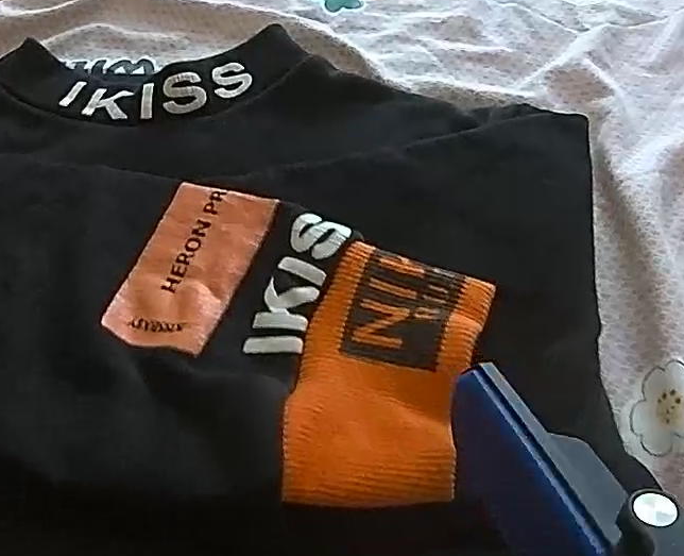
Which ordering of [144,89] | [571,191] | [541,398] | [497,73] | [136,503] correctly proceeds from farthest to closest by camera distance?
1. [497,73]
2. [144,89]
3. [571,191]
4. [541,398]
5. [136,503]

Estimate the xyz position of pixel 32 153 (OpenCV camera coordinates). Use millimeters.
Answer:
(-138, -55, 265)

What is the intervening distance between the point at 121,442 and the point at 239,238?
87mm

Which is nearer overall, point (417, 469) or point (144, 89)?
point (417, 469)

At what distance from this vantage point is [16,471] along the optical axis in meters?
0.166

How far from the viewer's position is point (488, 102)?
0.292 m

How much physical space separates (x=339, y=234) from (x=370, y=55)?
5.26 inches

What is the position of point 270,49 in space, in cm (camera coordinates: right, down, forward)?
(-3.2, -10.8, 29.5)

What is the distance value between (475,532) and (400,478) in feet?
0.096

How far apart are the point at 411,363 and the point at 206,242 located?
0.087 meters

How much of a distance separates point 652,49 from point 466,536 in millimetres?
280

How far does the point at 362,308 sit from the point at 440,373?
34 mm

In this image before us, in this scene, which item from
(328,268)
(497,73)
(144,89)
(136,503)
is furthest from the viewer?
(497,73)

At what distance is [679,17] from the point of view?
0.340 m

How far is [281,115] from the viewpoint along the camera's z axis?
27.9 centimetres

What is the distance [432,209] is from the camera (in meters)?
0.241

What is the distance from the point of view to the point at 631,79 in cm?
30.5

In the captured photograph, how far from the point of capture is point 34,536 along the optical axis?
165 millimetres

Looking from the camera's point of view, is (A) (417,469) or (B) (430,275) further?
(B) (430,275)

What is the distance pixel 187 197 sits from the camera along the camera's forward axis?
24.1 centimetres

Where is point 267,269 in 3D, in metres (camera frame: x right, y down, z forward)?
(-0.025, -0.003, 0.222)

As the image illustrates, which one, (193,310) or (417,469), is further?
(193,310)

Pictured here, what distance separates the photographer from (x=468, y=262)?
0.229 m
